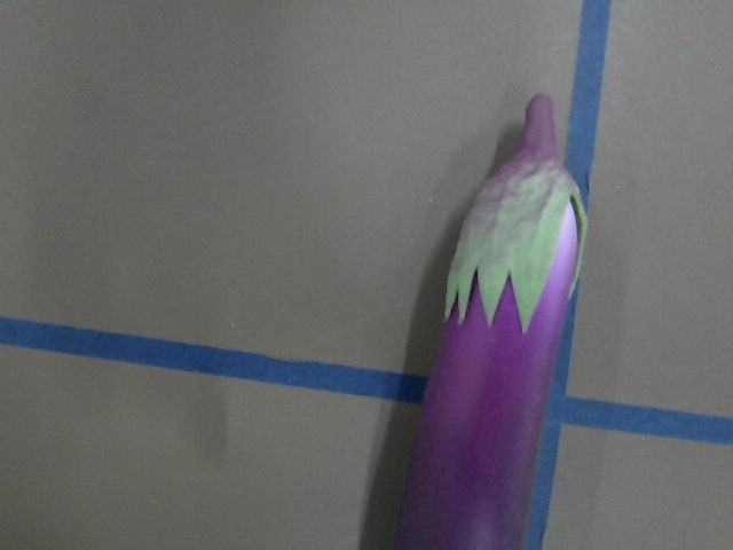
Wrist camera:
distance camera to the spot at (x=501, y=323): 15.6 cm
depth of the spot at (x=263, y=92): 19.2 cm
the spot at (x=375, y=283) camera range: 19.1 cm
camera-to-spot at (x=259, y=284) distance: 19.1 cm
